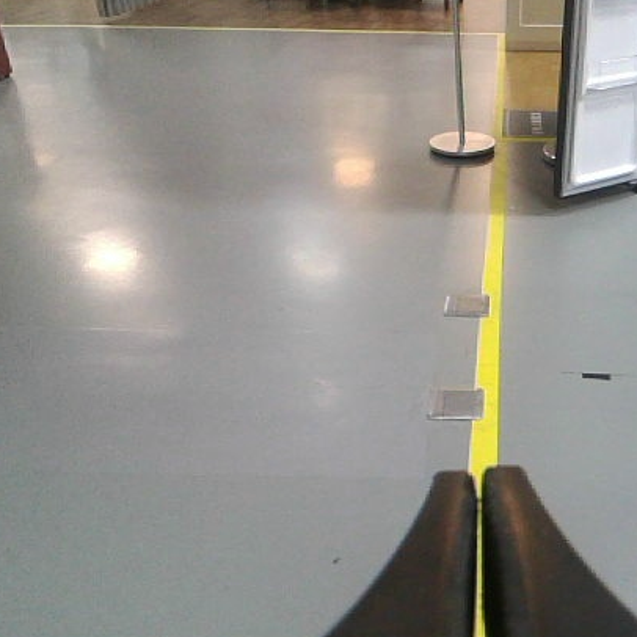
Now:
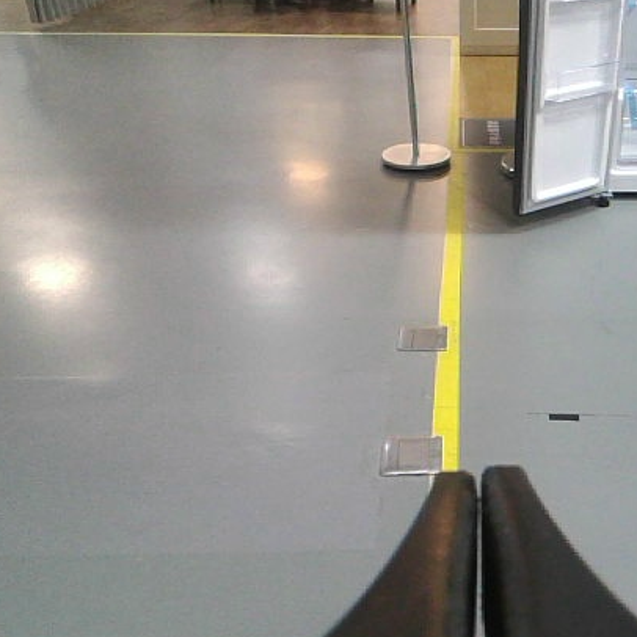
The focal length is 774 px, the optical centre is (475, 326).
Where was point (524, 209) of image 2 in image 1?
[564, 192]
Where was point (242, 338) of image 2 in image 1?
[300, 300]
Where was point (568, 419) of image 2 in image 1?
[600, 378]
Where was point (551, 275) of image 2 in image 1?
[588, 253]
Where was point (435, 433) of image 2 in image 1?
[477, 386]
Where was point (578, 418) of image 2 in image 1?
[609, 377]
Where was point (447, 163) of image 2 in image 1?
[492, 151]
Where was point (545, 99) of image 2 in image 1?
[586, 87]
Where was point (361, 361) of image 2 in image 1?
[409, 323]
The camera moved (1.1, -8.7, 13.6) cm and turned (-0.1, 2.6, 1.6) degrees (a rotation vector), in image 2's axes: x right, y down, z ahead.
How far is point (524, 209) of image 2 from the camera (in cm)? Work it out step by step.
Same point in image 1: (564, 192)
Lens distortion: small
With the camera's turn undone = (564, 192) rotated by (0.1, -2.6, -1.6) degrees = (525, 189)
Parallax in y = 189 - 209 = -20 px
Pixels from centre = 189 - 326 = -137 px
Depth = (focal length * move down - pixels from centre * move ahead) / parallax = (774 * (-8.7) - (-137) * 13.6) / (-20) = (-6733.8 - (-1863.2)) / (-20) = -4870.6 / (-20) = 243.5 cm
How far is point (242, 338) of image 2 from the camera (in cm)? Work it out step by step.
Same point in image 1: (300, 300)
Lens distortion: small
With the camera's turn undone = (300, 300) rotated by (0.1, -2.6, -1.6) degrees = (262, 304)
Parallax in y = 304 - 338 = -34 px
Pixels from centre = 304 - 326 = -22 px
Depth = (focal length * move down - pixels from centre * move ahead) / parallax = (774 * (-8.7) - (-22) * 13.6) / (-34) = (-6733.8 - (-299.2)) / (-34) = -6434.6 / (-34) = 189.3 cm
